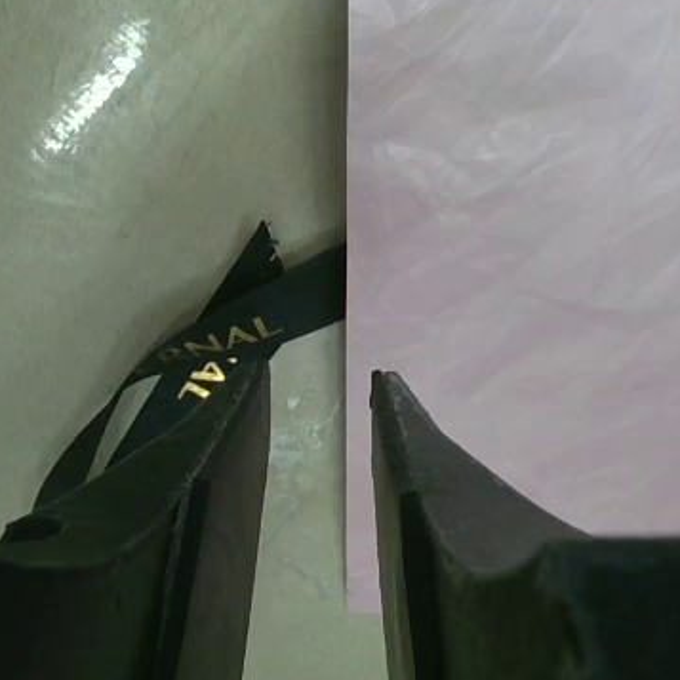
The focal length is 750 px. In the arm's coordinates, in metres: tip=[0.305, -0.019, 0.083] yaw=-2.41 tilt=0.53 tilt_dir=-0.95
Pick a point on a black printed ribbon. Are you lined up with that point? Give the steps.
Black printed ribbon: at (265, 305)
Spot straight below the gripper: (314, 279)
Offset right in the image ≈ -0.013 m
Offset up in the image ≈ -0.007 m
Image right, in the arm's axes = (cos(yaw), sin(yaw)) = (cos(-2.41), sin(-2.41)) = (-0.744, -0.668)
Image up, in the arm's axes = (-sin(yaw), cos(yaw)) = (0.668, -0.744)
Move = offset right · image right + offset up · image up = -0.013 · (-0.744, -0.668) + (-0.007) · (0.668, -0.744) = (0.005, 0.014) m
New position = tip + move = (0.305, -0.019) + (0.005, 0.014) = (0.310, -0.005) m
Length of the move = √(0.005² + 0.014²) = 0.015 m
Lined up (within 0.02 m)? 0.015 < 0.02, so yes
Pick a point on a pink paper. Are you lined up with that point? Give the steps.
Pink paper: at (656, 25)
Spot straight below the gripper: (314, 279)
Offset right in the image ≈ 0.088 m
Offset up in the image ≈ 0.069 m
Image right, in the arm's axes = (cos(yaw), sin(yaw)) = (cos(-2.41), sin(-2.41)) = (-0.744, -0.668)
Image up, in the arm's axes = (-sin(yaw), cos(yaw)) = (0.668, -0.744)
Move = offset right · image right + offset up · image up = 0.088 · (-0.744, -0.668) + 0.069 · (0.668, -0.744) = (-0.019, -0.110) m
New position = tip + move = (0.305, -0.019) + (-0.019, -0.110) = (0.286, -0.129) m
Length of the move = √((-0.019)² + (-0.110)²) = 0.112 m
Lined up (within 0.02 m)? 0.112 ≥ 0.02, so no
